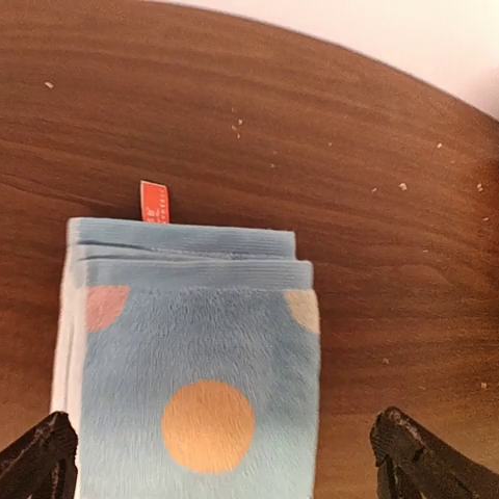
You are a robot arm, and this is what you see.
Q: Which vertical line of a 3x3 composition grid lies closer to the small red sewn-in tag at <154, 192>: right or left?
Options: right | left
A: left
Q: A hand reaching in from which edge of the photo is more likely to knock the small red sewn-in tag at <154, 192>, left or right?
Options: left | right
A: left
